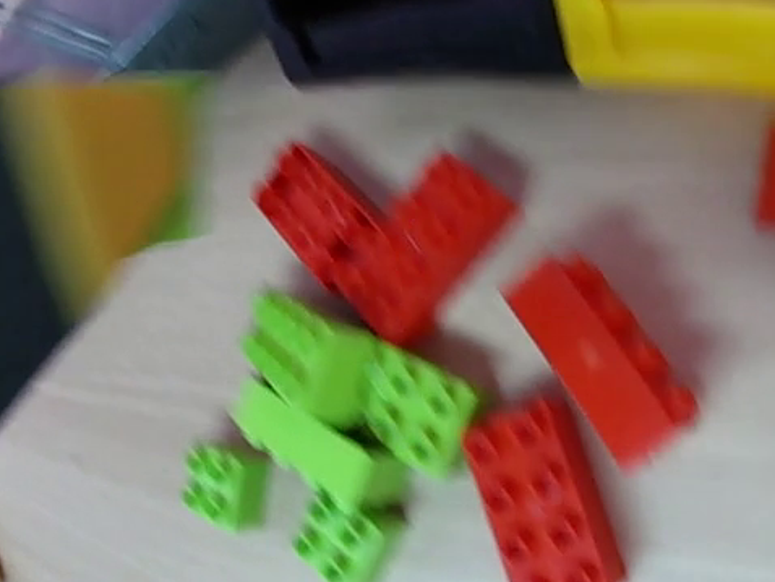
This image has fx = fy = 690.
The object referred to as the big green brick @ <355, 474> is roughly 7 centimeters long.
